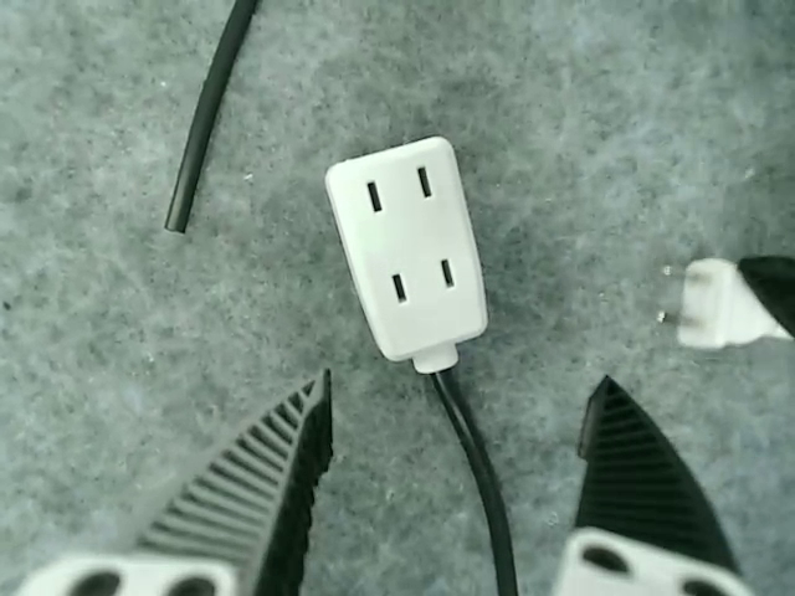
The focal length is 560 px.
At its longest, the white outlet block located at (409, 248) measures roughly 5.6 centimeters.
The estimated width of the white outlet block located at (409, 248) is 3.0 centimeters.
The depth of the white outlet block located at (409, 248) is 13.0 centimeters.
